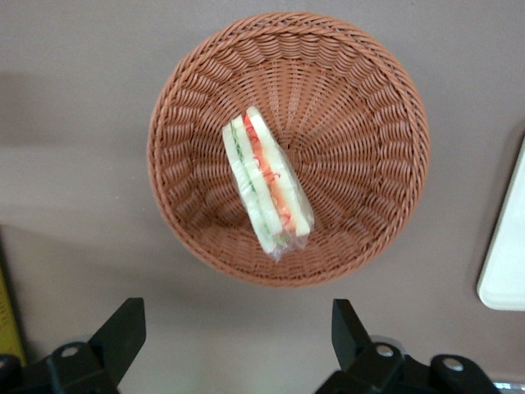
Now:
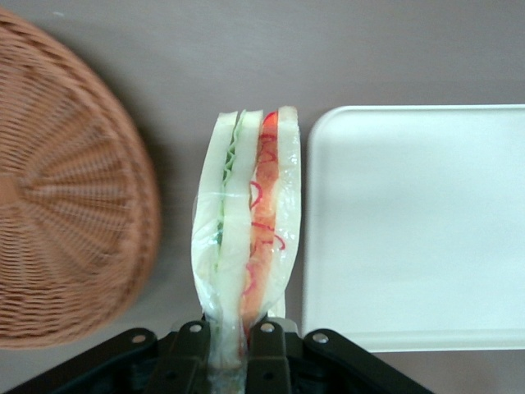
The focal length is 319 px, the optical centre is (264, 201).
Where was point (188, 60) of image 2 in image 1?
[448, 69]
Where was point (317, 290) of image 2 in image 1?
[500, 257]
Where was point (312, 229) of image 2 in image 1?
[511, 207]
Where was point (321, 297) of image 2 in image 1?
[501, 263]
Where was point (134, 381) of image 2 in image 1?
on the gripper
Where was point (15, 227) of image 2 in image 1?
hidden
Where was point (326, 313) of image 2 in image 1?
[502, 277]
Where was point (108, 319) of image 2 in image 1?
[361, 267]
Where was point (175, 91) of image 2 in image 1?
[430, 93]
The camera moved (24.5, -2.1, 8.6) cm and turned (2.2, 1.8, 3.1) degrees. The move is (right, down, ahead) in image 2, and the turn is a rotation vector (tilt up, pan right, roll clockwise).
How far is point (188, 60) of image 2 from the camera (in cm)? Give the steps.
Same point in image 1: (448, 69)
Lens distortion: small
Corrected for the turn = (448, 69) rotated by (-2.2, -1.8, -3.1) degrees = (425, 76)
Disparity in x = 425 − 188 = 237 px
Pixels from centre = 425 − 264 = 161 px
Depth = (focal length × move right − pixels from centre × move ahead) / disparity = (319 × 24.5 − 161 × 8.6) / 237 = (7815.5 − 1384.6) / 237 = 6430.9 / 237 = 27.1 cm
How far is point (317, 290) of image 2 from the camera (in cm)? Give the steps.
Same point in image 1: (500, 257)
Lens distortion: small
Corrected for the turn = (500, 257) rotated by (-2.2, -1.8, -3.1) degrees = (489, 256)
Disparity in x = 489 − 317 = 172 px
Pixels from centre = 489 − 264 = 225 px
Depth = (focal length × move right − pixels from centre × move ahead) / disparity = (319 × 24.5 − 225 × 8.6) / 172 = (7815.5 − 1935) / 172 = 5880.5 / 172 = 34.2 cm
